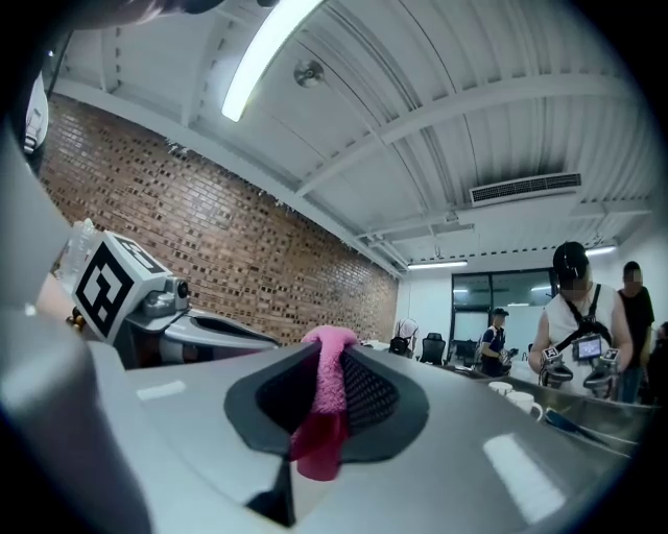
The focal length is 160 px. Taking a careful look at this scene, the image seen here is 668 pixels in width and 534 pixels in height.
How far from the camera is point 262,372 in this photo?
5.5cm

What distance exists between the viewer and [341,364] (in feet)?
0.285

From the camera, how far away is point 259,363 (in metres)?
0.061

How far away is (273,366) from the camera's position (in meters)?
0.061
